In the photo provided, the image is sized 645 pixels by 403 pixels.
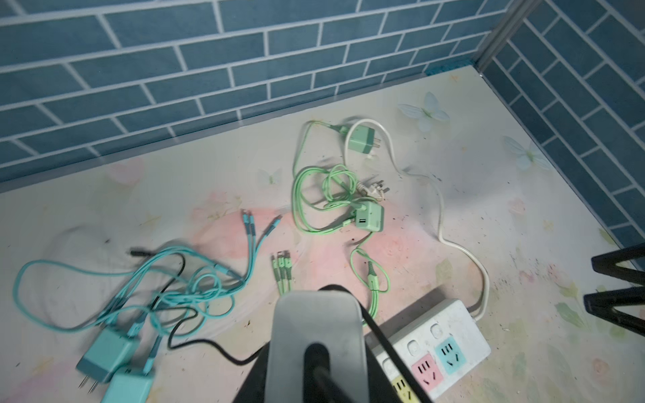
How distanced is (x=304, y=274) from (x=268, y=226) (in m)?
0.092

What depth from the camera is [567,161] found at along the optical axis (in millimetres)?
520

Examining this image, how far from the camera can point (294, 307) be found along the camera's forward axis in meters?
0.082

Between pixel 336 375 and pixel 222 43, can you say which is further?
pixel 222 43

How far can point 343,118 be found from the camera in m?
0.465

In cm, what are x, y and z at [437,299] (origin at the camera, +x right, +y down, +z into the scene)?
(20.1, 11.9, 36.4)

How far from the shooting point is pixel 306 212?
386 millimetres

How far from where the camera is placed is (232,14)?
29.9cm

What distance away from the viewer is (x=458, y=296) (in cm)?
37.0

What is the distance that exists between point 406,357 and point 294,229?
232 millimetres

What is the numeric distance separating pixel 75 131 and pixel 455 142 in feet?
2.225

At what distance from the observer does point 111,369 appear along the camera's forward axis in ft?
0.854

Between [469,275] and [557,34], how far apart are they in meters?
0.516

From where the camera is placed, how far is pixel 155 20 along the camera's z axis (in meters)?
0.273

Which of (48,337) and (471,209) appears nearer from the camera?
(48,337)

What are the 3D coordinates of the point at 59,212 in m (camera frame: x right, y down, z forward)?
(-0.378, -0.013, 0.336)

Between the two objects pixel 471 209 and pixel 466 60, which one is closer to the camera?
pixel 471 209
